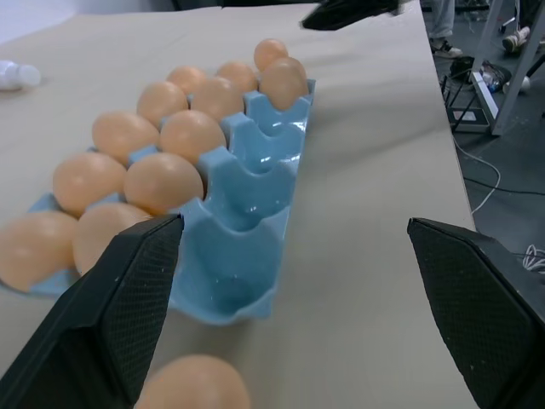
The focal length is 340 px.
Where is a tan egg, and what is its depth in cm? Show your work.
Location: (37, 240)
Edges: (38, 212), (38, 282)
Span in pixels = 282 − 212 = 70 px
Actual span ≈ 3.4 cm
Depth = focal length × actual span ÷ span in pixels = 340 × 3.4 ÷ 70 = 16.5 cm
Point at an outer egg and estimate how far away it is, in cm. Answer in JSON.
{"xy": [190, 134], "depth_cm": 22.3}
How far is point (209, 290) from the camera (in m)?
0.157
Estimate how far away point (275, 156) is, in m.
0.241
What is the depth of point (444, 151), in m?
0.254
